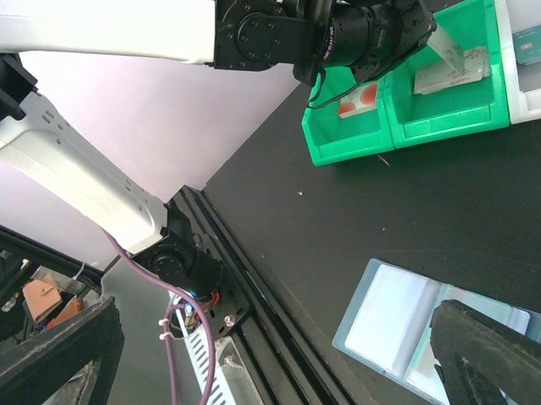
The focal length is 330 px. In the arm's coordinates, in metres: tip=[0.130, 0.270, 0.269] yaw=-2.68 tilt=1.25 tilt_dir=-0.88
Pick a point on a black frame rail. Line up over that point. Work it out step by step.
Black frame rail: pixel (254, 278)
Spot straight below the gripper: below the picture
Gap right in the picture ≈ -0.213 m
Gap up in the picture ≈ 0.200 m
Picture right, in the arm's axes = (cos(yaw), sin(yaw)) = (cos(-2.68), sin(-2.68)) = (-0.895, -0.445)
Picture up, in the arm's axes = (-sin(yaw), cos(yaw)) = (0.445, -0.895)
Move = gap right · picture right + gap up · picture up = -0.213 · (-0.895, -0.445) + 0.200 · (0.445, -0.895) = (0.280, -0.084) m
Goal = tip + move = (0.130, 0.270) + (0.280, -0.084) = (0.410, 0.186) m
Length of the move = √(0.280² + (-0.084)²) = 0.292 m
Lined up to begin with (within 0.02 m)? 0.292 ≥ 0.02, so no
